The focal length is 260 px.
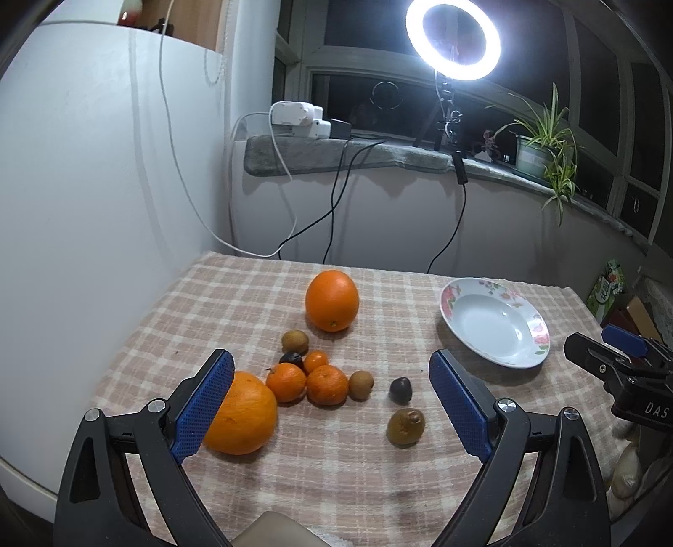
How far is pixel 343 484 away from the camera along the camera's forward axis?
15.7cm

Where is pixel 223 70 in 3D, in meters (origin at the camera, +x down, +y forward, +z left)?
(-0.421, 0.357, 0.216)

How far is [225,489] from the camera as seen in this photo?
0.140 m

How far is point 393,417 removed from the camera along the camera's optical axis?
195mm

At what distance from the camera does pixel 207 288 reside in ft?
1.167

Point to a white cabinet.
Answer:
[84,168]

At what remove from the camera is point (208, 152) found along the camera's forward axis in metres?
0.406

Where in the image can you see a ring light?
(453,40)

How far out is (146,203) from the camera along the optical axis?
269mm

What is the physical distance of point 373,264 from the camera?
0.605m

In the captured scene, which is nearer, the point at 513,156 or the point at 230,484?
the point at 230,484

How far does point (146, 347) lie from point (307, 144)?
0.445 m

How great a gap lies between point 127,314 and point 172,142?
253 mm

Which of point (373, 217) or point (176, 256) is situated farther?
point (373, 217)

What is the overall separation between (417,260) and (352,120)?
35.39 inches

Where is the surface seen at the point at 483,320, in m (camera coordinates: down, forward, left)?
(0.058, 0.321, -0.218)

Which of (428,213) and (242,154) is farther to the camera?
(428,213)

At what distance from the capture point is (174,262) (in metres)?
0.360

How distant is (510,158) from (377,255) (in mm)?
1074
